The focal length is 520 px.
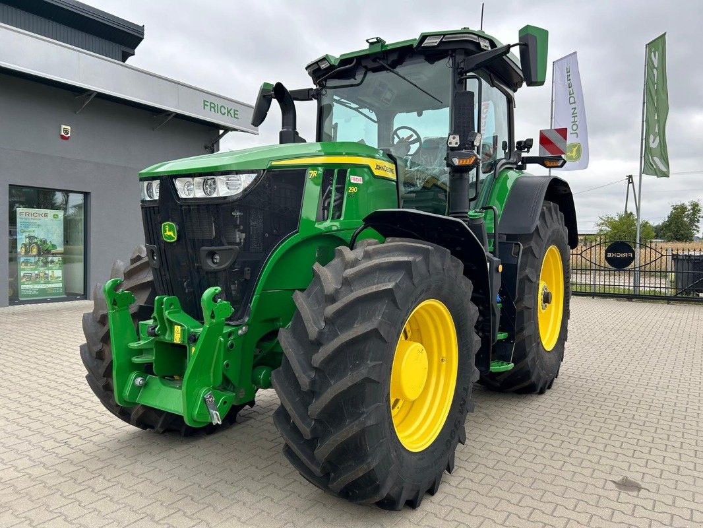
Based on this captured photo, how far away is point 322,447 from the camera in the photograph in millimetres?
2285

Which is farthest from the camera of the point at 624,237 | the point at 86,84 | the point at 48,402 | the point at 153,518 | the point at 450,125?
the point at 624,237

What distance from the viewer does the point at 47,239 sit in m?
10.5

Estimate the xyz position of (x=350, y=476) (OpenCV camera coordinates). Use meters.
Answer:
(0.00, 0.94, 2.31)

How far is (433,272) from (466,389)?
30.5 inches

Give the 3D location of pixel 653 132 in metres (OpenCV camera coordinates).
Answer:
(7.40, -3.22, 12.84)

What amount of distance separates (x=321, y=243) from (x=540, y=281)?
2.55 m

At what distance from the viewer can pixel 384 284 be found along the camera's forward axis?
2.40 meters

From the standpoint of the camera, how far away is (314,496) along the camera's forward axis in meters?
2.76

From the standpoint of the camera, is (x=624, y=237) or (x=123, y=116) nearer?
(x=123, y=116)

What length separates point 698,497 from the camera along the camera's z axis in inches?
110

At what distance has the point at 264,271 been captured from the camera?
2738mm

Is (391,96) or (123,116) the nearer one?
(391,96)

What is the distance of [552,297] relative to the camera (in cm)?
516

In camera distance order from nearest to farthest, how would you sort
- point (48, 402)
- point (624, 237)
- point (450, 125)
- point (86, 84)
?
point (450, 125)
point (48, 402)
point (86, 84)
point (624, 237)

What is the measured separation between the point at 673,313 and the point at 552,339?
6.78m

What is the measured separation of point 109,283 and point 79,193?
29.6 ft

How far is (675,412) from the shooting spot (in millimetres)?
4258

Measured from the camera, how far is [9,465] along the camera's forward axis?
3.20 meters

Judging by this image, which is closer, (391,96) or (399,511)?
(399,511)

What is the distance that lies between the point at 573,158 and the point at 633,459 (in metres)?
10.4

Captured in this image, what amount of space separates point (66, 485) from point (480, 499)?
89.2 inches

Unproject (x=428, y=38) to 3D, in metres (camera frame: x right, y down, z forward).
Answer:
(0.51, -1.50, 3.48)
